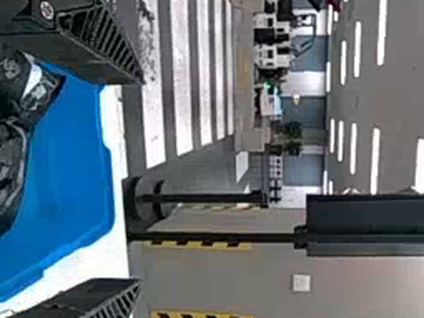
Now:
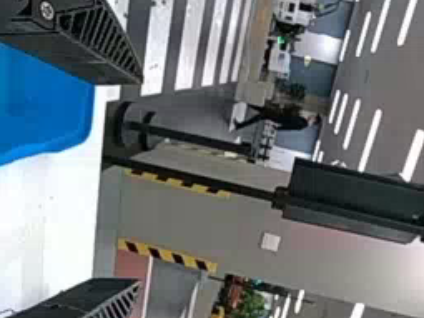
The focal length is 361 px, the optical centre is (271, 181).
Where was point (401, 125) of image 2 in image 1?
[402, 139]
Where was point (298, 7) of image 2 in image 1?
[276, 52]
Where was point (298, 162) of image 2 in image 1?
[310, 198]
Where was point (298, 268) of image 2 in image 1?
[336, 304]
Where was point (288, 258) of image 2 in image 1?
[323, 296]
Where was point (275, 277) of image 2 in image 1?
[313, 317]
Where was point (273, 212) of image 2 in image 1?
[297, 252]
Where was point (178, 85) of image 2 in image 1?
[180, 150]
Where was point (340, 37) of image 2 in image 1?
[322, 70]
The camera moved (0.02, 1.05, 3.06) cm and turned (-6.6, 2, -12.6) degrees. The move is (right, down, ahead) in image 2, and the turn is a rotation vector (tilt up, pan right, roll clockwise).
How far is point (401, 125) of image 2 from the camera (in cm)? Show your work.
Match in image 1: (402, 139)
Lens distortion: small
Without the rotation = (402, 139) rotated by (6.6, -2, 12.6) degrees = (400, 126)
Parallax in x = 400 − 401 = -1 px, too small to triangulate
Depth ≈ 532.8 cm
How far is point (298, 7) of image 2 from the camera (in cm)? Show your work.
Match in image 1: (276, 52)
Lens distortion: small
Without the rotation = (276, 52) rotated by (6.6, -2, 12.6) degrees = (298, 6)
Parallax in y = 6 − 7 = -1 px, too small to triangulate
Depth ≈ 913.1 cm
